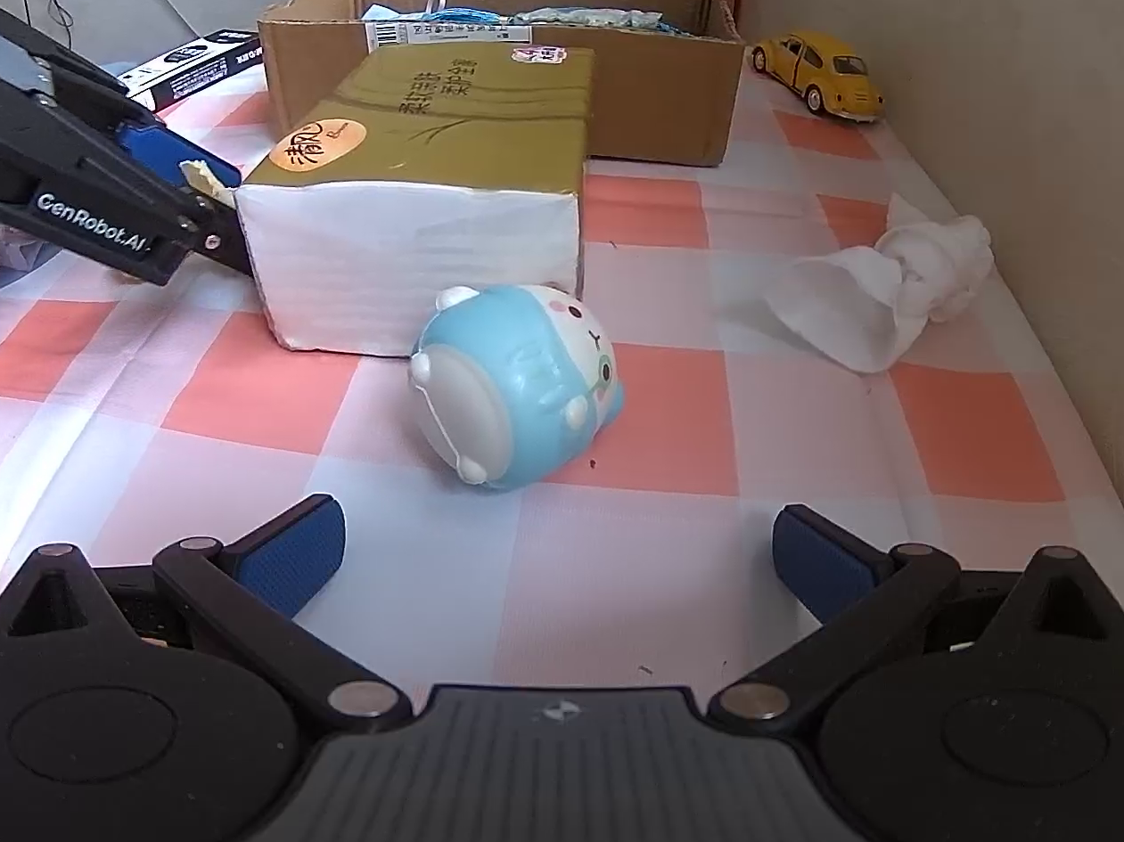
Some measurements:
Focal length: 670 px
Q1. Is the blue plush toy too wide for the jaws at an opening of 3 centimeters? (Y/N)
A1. Y.

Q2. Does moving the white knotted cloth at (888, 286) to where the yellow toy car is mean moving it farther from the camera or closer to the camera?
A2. Farther.

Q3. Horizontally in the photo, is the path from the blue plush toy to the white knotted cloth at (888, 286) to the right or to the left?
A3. Right.

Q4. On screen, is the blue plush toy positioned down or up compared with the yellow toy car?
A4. Down.

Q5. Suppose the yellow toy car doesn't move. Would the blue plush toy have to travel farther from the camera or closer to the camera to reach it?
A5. Farther.

